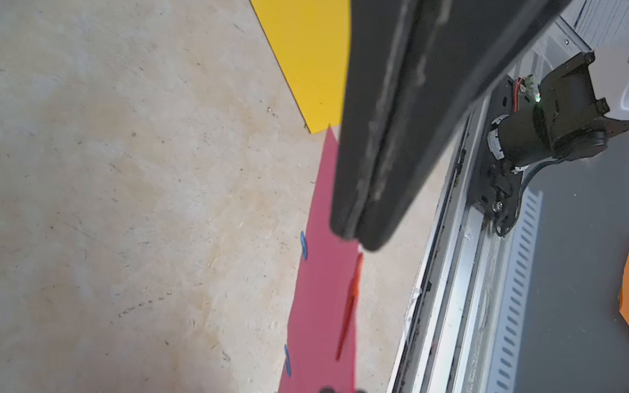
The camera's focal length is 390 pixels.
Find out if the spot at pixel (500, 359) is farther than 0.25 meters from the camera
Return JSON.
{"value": true}

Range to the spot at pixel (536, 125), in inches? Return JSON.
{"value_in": 16.3}

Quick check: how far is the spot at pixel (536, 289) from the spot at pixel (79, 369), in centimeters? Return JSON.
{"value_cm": 46.0}

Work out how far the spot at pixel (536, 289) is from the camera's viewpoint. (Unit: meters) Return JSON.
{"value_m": 0.461}

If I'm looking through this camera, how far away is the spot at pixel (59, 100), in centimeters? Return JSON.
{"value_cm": 28.0}

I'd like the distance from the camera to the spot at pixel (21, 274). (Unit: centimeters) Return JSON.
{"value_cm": 25.1}

